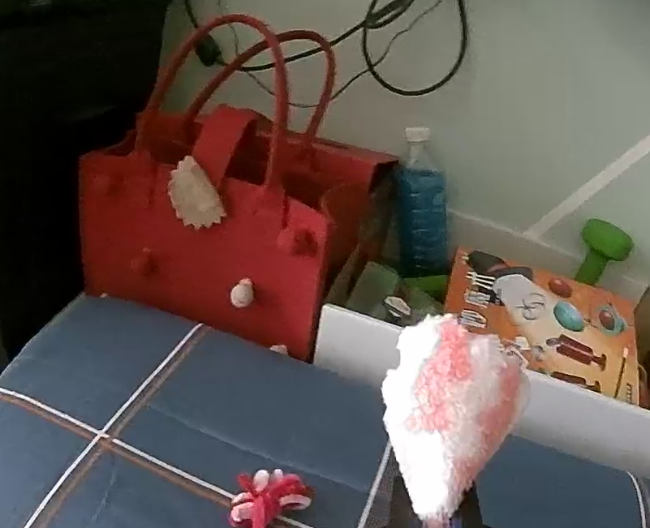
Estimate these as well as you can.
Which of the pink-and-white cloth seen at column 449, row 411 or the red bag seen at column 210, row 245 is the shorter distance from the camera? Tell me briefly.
The pink-and-white cloth, it seems.
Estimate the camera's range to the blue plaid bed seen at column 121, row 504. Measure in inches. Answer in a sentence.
Its depth is about 11.5 in.
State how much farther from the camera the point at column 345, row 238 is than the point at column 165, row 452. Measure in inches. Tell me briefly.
Around 6.7 in deeper.
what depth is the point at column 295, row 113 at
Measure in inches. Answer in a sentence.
The camera is 27.3 in from the point at column 295, row 113.
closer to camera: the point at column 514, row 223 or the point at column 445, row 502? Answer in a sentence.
The closer one is the point at column 445, row 502.
